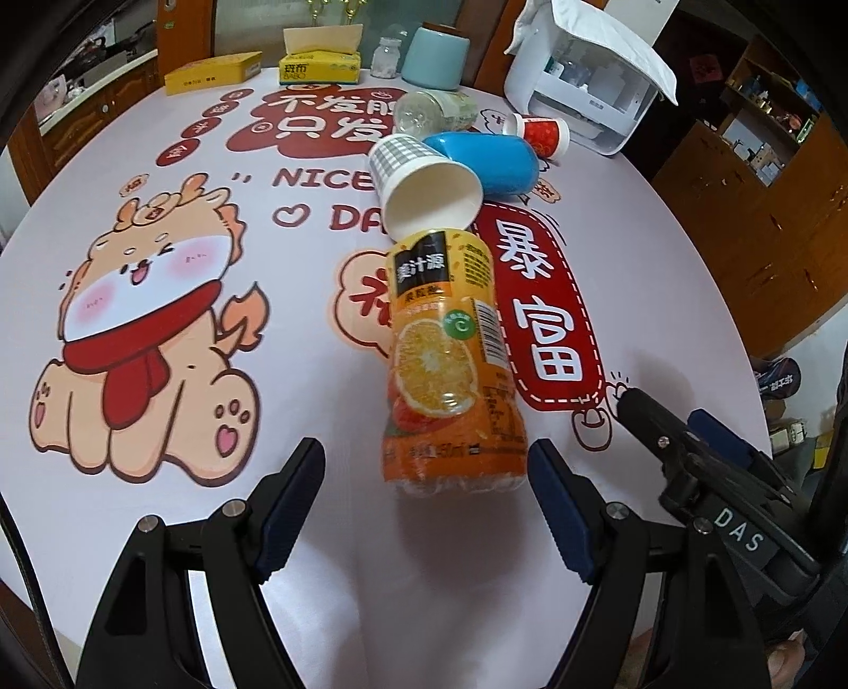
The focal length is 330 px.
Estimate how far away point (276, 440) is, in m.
0.152
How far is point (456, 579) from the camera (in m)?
0.142
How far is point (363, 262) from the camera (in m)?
0.216
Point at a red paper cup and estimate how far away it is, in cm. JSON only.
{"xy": [549, 135], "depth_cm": 33.6}
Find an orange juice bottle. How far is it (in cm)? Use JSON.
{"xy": [455, 429], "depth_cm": 11.4}
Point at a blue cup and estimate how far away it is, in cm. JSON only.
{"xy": [504, 164], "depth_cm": 24.5}
